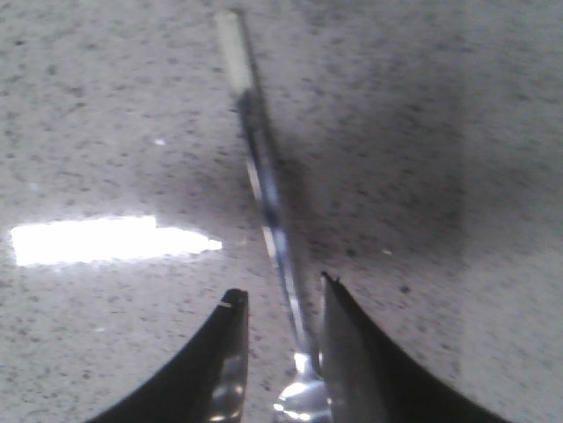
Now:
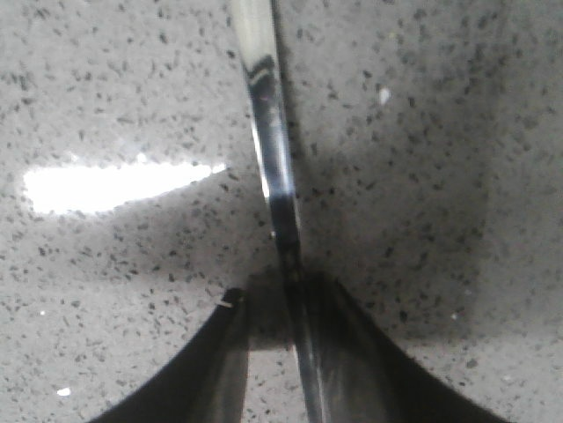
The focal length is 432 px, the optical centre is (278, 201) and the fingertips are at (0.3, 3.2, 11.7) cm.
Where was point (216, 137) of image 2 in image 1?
[209, 126]
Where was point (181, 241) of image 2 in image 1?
[189, 202]
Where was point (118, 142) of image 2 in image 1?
[142, 131]
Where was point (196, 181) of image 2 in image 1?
[197, 157]
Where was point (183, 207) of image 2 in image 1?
[189, 176]
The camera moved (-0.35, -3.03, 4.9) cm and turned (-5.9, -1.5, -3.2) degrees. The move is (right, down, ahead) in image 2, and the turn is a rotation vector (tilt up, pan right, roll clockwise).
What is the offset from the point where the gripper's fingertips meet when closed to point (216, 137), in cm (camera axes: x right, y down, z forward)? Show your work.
In image 1: (209, 126)
Lens distortion: small
Corrected for the turn = (209, 126) rotated by (5.9, 1.5, 3.2) degrees = (225, 76)
Parallax in y = 76 - 137 = -61 px
Pixels from centre = 76 - 201 = -125 px
Depth = (focal length * move down - pixels from centre * move ahead) / parallax = (432 * (-3.03) - (-125) * 4.9) / (-61) = (-1308.96 - (-612.5)) / (-61) = -696.46 / (-61) = 11.4 cm
Right of the camera = (x - centre x) * depth / focal length = (216 - 278) * 11.4 / 432 = -1.6 cm
Down from the camera = (y - centre y) * depth / focal length = (137 - 201) * 11.4 / 432 = -1.7 cm
Offset = (right, down, depth) - fingertips = (-1.6, -1.7, 11.4) - (0.3, 3.2, 11.7) = (-1.9, -4.9, -0.3) cm
Would the fingertips close on that exact spot? no
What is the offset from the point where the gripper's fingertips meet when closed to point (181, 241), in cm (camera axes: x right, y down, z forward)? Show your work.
In image 1: (189, 202)
Lens distortion: small
Corrected for the turn = (189, 202) rotated by (5.9, 1.5, 3.2) degrees = (202, 153)
Parallax in y = 153 - 241 = -88 px
Pixels from centre = 153 - 201 = -48 px
Depth = (focal length * move down - pixels from centre * move ahead) / parallax = (432 * (-3.03) - (-48) * 4.9) / (-88) = (-1308.96 - (-235.2)) / (-88) = -1073.76 / (-88) = 12.2 cm
Right of the camera = (x - centre x) * depth / focal length = (181 - 278) * 12.2 / 432 = -2.7 cm
Down from the camera = (y - centre y) * depth / focal length = (241 - 201) * 12.2 / 432 = 1.1 cm
Offset = (right, down, depth) - fingertips = (-2.7, 1.1, 12.2) - (0.3, 3.2, 11.7) = (-3.0, -2.1, 0.5) cm
Would the fingertips close on that exact spot? maybe
